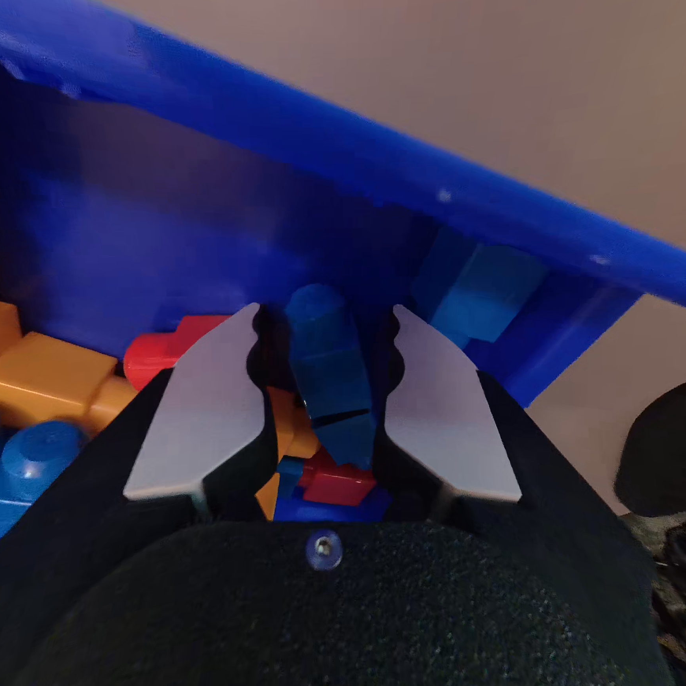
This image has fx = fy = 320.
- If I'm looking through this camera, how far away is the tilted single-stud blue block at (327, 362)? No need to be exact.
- Roughly 13 centimeters from the viewpoint.
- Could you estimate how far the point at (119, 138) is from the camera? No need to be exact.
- Somewhere near 10 centimeters.
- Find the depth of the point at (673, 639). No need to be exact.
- About 194 centimeters.
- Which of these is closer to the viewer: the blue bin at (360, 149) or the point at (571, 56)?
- The blue bin at (360, 149) is in front.
